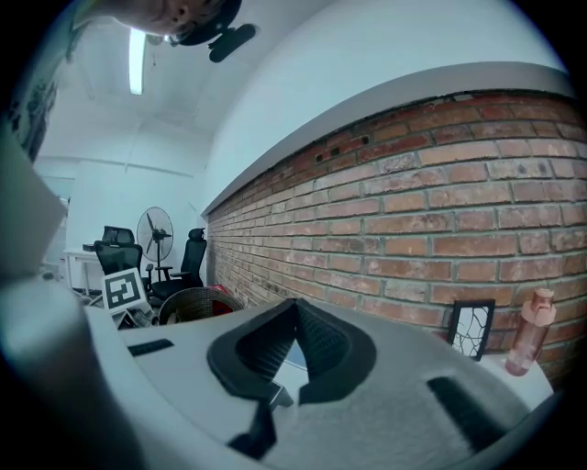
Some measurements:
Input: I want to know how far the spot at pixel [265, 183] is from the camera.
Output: 82.1cm.
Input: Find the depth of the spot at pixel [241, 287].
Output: 96.4cm.
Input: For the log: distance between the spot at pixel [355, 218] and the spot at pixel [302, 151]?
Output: 41.9cm.
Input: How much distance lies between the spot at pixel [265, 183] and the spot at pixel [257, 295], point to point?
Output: 69.4cm.
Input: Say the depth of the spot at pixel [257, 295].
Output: 79.2cm.
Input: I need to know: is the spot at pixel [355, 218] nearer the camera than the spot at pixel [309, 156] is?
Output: Yes.
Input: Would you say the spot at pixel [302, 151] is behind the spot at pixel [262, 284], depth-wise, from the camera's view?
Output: No.
